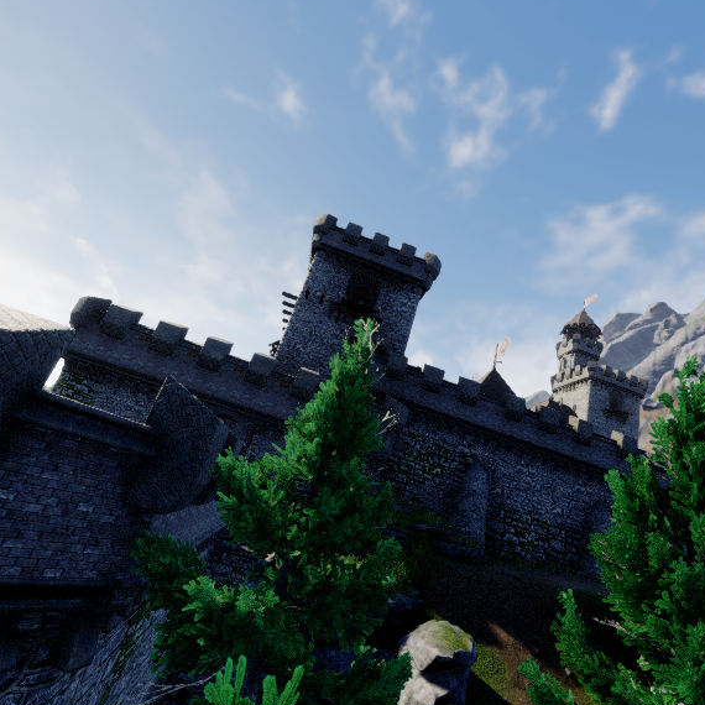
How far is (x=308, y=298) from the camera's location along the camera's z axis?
1304 inches

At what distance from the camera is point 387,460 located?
28.2 meters

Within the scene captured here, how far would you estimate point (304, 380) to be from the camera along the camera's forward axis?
2521cm

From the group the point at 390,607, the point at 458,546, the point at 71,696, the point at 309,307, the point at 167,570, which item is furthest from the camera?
the point at 309,307

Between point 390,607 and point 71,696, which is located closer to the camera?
point 71,696

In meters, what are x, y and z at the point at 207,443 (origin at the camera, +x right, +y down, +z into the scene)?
(-2.63, 1.67, 7.27)

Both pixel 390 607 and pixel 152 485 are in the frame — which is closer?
pixel 152 485

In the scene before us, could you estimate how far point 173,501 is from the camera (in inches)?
271

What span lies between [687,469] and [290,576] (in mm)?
6807

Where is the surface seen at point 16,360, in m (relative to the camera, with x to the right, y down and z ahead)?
(-4.38, 0.12, 5.34)

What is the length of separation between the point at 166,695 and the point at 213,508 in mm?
13675

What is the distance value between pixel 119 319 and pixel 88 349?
2.46 meters

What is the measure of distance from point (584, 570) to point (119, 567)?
102 feet

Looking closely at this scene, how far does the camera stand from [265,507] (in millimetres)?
5952

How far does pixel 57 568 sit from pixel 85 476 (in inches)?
53.6

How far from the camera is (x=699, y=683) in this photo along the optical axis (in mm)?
4064

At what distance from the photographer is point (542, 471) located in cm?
2983

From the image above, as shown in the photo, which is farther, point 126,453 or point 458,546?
point 458,546

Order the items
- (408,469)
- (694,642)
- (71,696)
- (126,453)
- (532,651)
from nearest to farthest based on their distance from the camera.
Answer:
(694,642)
(126,453)
(71,696)
(532,651)
(408,469)

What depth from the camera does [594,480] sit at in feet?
99.4

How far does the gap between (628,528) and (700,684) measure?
2019mm

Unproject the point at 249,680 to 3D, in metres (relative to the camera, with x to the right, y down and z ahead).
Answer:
(-1.56, 5.01, 5.96)

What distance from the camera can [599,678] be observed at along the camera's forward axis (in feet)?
18.0
